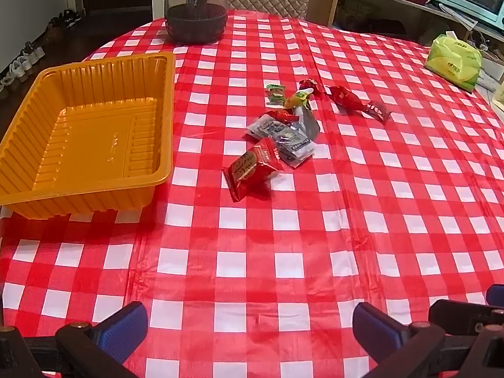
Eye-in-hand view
Input: Planning a pinch grasp on the red packet located at column 260, row 162: how wide is it (centimetres)? Digits only.
Output: 3.7
Input: what depth is the orange tray located at column 86, row 144 at
[centimetres] Digits only.
Output: 41.1
Input: I need the length of the red packet located at column 260, row 162. [centimetres] Digits only.
Output: 6.7
Input: So how far is the orange tray located at column 86, row 144 from the red packet located at column 260, row 162 (centimetres)? Digits only.
Output: 24.2
